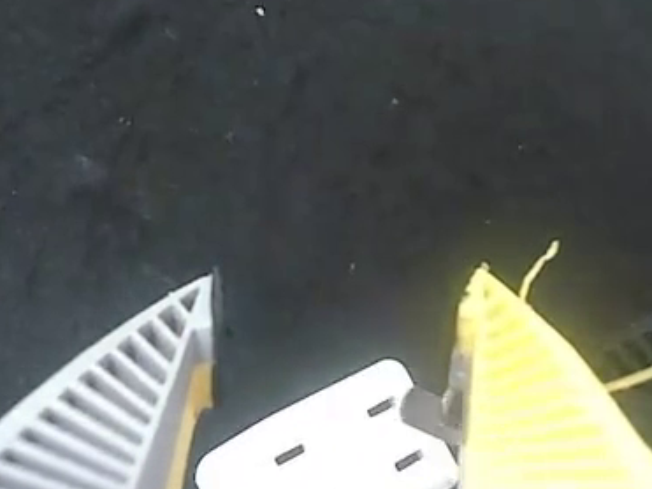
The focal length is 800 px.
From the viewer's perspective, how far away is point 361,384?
17.9 cm

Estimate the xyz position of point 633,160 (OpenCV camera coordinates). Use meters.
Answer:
(0.094, -0.026, 0.247)

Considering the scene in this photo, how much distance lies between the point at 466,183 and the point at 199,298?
0.426ft

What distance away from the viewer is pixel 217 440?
0.608 feet

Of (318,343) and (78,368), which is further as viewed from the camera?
(318,343)

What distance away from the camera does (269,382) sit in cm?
19.3

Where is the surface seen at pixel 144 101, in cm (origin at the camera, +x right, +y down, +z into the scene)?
(-4.9, -3.9, 21.5)

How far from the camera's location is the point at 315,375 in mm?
197

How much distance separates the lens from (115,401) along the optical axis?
3.84 inches

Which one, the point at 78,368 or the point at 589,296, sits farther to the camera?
the point at 589,296

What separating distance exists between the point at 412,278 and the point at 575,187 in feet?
0.203

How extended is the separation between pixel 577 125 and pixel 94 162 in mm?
145

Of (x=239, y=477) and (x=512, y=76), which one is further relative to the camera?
(x=512, y=76)

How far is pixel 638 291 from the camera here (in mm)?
228

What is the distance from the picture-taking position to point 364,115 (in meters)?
0.230

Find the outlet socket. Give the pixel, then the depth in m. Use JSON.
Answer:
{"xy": [308, 470], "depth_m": 0.169}

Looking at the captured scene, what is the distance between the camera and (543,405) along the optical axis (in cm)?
9.8
